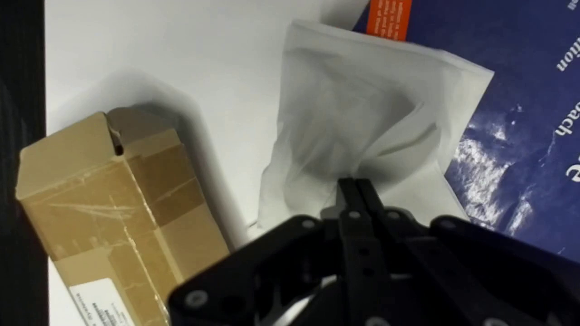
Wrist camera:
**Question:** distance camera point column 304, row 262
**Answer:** Roughly 121 millimeters.

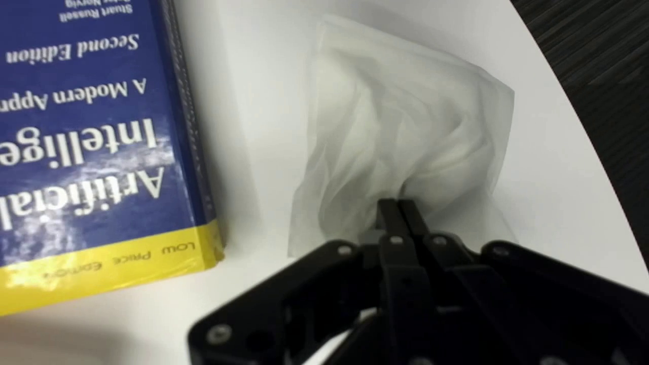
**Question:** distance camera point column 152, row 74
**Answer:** Roughly 195 millimeters.

